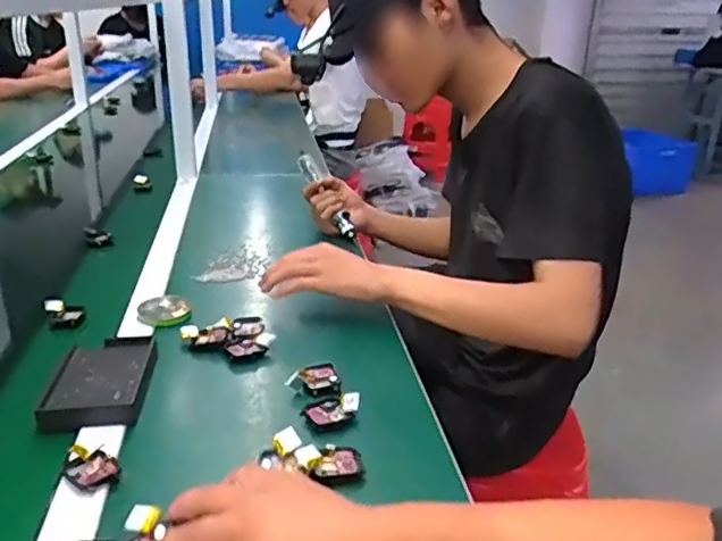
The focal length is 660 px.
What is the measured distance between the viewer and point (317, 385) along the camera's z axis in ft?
2.253

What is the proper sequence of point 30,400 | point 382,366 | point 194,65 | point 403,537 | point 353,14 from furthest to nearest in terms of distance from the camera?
point 194,65, point 353,14, point 382,366, point 30,400, point 403,537

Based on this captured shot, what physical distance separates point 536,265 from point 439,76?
303 mm

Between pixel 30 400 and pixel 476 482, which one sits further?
pixel 476 482

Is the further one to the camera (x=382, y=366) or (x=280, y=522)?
(x=382, y=366)

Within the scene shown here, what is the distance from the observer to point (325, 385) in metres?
0.684

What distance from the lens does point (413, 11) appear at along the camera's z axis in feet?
2.758

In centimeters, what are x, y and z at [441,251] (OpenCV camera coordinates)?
(14.2, -3.3, 116.2)

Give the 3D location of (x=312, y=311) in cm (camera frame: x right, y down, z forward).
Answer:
(-6.3, 5.4, 85.3)

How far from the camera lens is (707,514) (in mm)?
399

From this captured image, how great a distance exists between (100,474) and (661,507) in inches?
16.91

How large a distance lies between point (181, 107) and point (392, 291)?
30.72 inches

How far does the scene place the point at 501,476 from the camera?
1.035 metres

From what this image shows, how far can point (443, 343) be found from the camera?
3.290 feet

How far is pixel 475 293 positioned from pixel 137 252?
22.79 inches

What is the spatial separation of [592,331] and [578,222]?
125mm

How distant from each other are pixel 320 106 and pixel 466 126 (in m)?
1.657

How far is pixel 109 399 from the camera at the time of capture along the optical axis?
641 mm

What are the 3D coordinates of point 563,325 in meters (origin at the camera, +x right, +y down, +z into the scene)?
(0.233, 0.063, 0.754)

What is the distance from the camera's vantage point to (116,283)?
0.957m

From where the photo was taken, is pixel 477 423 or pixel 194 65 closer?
pixel 477 423

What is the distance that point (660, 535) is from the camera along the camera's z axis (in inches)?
15.19

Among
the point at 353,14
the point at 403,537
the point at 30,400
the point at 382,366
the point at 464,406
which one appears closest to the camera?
the point at 403,537
